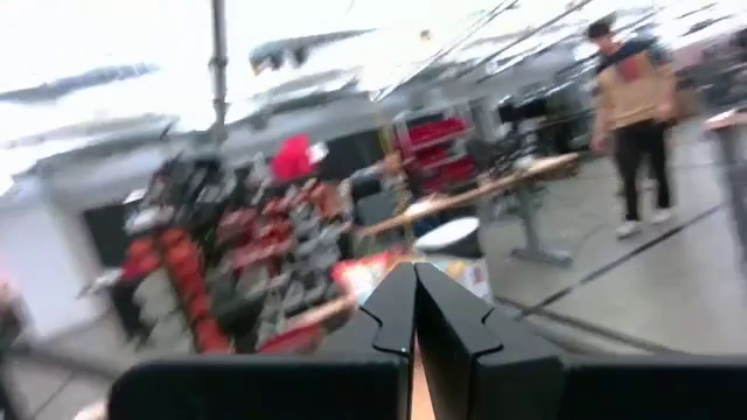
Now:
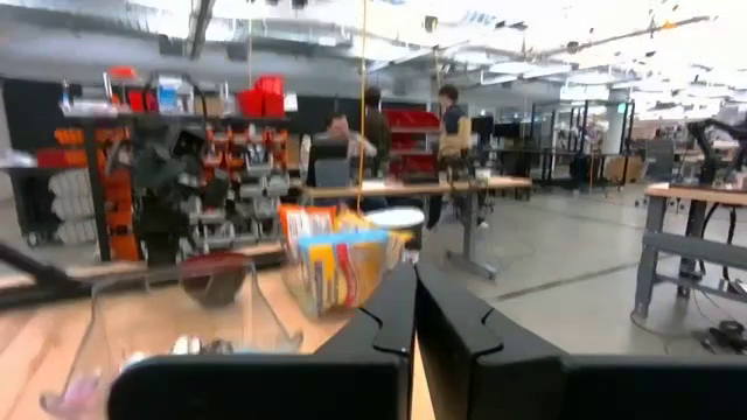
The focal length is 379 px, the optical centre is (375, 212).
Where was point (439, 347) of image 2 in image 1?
on the gripper
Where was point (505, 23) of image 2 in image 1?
[499, 9]
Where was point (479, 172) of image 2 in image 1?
[520, 160]
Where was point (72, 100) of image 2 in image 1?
[135, 213]
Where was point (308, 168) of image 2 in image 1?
[353, 209]
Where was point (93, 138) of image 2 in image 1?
[160, 240]
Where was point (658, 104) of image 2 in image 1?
[693, 26]
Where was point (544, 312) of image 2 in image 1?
[635, 283]
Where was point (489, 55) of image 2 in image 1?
[492, 44]
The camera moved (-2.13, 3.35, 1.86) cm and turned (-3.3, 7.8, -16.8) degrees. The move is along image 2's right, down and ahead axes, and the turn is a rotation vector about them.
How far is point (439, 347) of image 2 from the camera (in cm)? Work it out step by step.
Same point in image 1: it moves with the camera, so can't triangulate
Depth ≈ 7.7 cm
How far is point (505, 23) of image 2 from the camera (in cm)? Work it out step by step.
Same point in image 1: (499, 9)
Lens distortion: small
Corrected for the turn = (499, 9) rotated by (3.3, -7.8, 16.8) degrees = (502, 27)
Disparity in y = 27 − 23 = 4 px, too small to triangulate
Depth ≈ 473.5 cm
